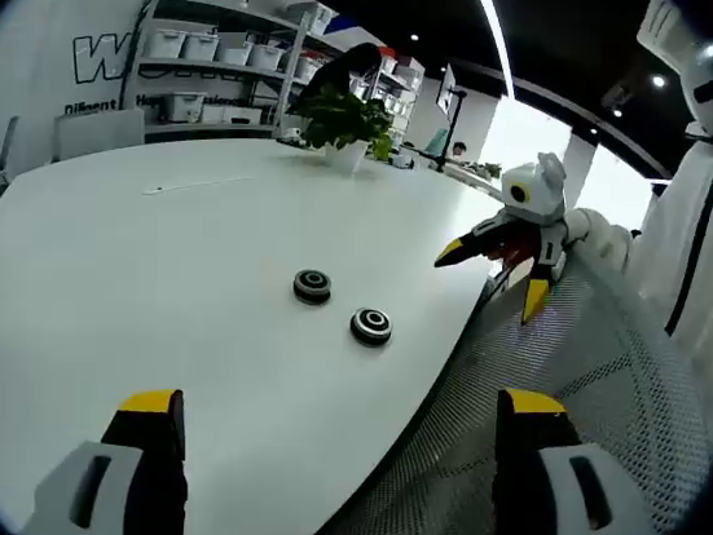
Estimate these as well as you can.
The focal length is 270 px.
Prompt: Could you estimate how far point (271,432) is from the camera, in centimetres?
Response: around 16.4 cm

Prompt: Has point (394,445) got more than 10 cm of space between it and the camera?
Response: yes

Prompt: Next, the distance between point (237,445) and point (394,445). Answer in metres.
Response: around 0.123 m

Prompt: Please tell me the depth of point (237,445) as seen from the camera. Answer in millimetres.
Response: around 146 mm

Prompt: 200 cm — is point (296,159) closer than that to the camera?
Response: yes

